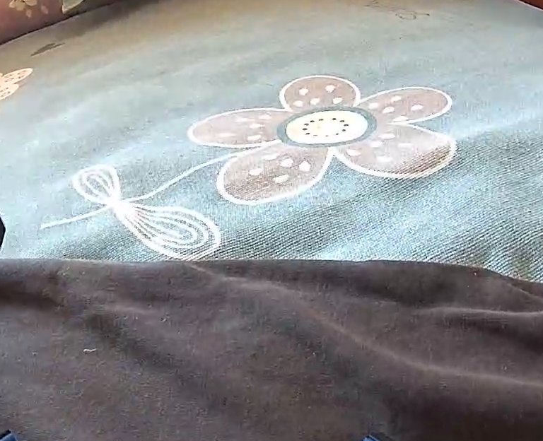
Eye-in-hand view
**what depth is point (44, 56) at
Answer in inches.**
21.4 in

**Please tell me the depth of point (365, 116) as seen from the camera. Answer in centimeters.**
31.2 cm

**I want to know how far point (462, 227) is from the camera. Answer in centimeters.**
21.9 cm

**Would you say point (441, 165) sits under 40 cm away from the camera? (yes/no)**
yes

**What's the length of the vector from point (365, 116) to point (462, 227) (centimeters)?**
11.6 cm

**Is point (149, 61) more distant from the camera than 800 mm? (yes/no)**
no

